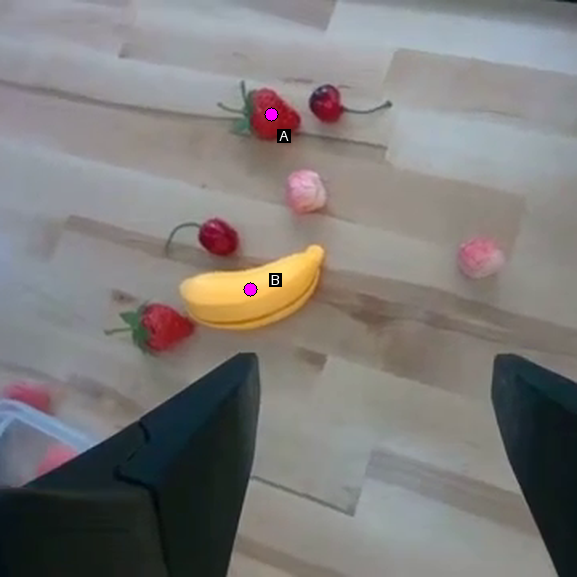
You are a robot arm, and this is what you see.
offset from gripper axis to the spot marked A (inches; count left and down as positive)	(+2.2, -1.6)
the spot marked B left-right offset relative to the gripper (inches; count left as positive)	+2.6
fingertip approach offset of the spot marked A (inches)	10.6
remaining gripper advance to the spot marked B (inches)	8.0
